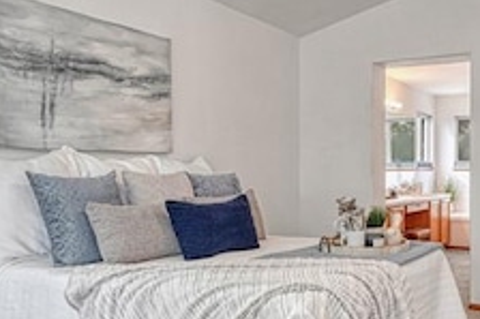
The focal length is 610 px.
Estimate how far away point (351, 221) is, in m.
3.094
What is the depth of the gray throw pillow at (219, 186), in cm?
359.5
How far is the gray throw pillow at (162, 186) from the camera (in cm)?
310.5
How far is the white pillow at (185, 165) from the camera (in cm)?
375.2
